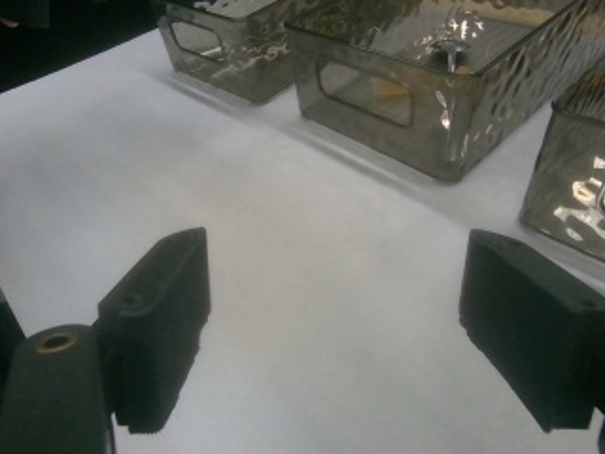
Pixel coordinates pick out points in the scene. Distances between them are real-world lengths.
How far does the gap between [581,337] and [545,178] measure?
6.71 inches

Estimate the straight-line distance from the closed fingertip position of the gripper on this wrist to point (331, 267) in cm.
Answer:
12.6

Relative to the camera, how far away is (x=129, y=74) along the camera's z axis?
0.45 meters

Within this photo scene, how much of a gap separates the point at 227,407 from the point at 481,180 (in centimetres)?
20.7

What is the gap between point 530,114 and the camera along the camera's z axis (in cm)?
30.3

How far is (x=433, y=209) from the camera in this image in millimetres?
258

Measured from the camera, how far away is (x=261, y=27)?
1.093 feet

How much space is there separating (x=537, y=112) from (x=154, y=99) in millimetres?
342

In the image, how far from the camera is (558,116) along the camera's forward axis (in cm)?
18.7

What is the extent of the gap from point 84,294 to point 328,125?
21.2cm

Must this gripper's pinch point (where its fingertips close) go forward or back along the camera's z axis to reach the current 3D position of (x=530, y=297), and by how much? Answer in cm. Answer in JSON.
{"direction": "back", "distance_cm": 3.8}

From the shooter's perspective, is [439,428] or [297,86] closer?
[439,428]

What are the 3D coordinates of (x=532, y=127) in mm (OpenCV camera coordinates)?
(168, -73, 300)

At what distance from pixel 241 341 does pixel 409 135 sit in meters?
0.17

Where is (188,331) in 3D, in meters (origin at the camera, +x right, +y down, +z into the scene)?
(-0.023, 0.021, 0.084)

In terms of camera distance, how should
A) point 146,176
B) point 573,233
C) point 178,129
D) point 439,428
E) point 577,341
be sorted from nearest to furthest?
1. point 577,341
2. point 439,428
3. point 573,233
4. point 146,176
5. point 178,129

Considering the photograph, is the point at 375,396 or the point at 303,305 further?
the point at 303,305

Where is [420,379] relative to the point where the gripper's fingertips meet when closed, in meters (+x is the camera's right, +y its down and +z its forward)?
(0.046, 0.063, 0.075)

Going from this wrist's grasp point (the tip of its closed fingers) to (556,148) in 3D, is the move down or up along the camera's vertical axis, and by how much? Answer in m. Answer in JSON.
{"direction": "up", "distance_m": 0.044}

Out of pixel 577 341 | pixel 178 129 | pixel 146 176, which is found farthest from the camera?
pixel 178 129

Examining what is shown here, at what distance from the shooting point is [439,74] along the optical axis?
223 millimetres

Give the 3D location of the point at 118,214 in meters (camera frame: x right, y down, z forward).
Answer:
(-0.132, -0.009, 0.293)

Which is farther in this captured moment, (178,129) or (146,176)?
(178,129)

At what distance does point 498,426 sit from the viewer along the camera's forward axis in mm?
170

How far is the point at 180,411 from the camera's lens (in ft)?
0.62

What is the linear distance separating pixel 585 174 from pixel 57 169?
371 mm

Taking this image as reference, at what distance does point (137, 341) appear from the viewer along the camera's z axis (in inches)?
2.60
